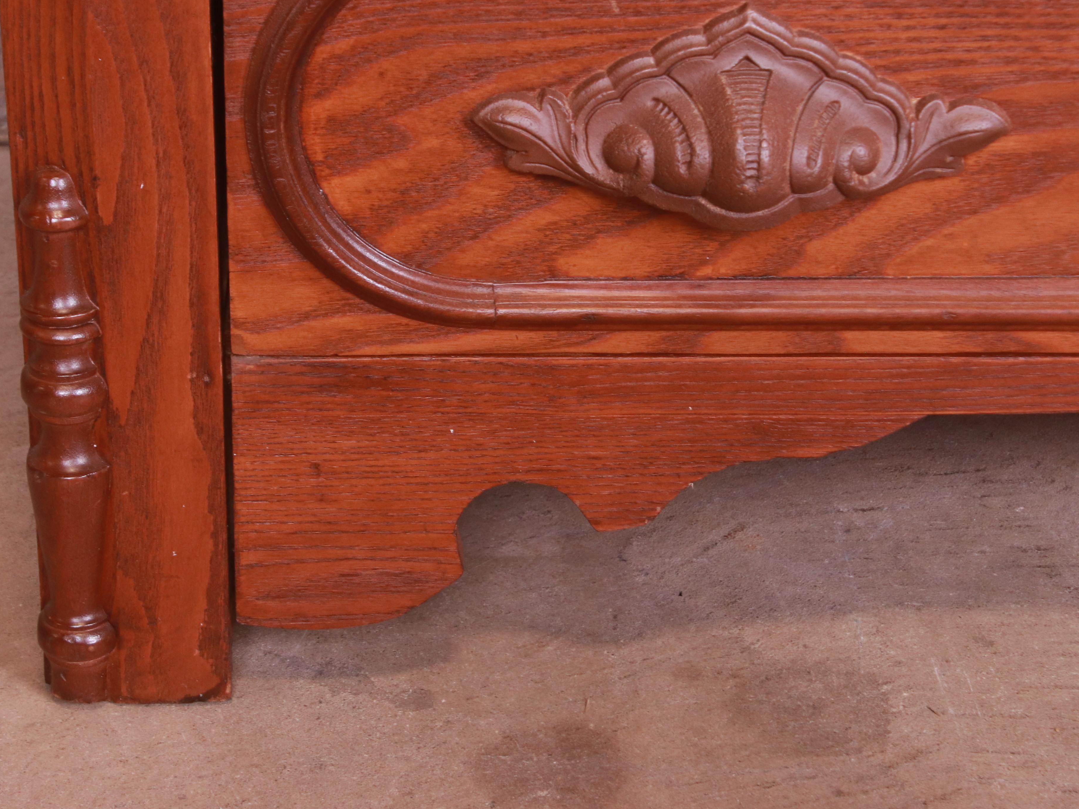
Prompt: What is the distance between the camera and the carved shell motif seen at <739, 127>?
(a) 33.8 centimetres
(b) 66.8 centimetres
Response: b

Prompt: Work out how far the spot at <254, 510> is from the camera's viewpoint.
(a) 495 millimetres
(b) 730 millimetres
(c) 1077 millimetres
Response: b

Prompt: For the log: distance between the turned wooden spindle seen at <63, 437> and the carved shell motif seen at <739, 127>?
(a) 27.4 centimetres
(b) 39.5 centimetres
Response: a

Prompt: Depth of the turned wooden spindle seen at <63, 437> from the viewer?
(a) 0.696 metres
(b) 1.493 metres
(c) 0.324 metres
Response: a

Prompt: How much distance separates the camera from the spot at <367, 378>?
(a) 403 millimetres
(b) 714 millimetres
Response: b

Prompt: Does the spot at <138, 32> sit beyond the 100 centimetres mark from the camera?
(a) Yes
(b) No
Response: b

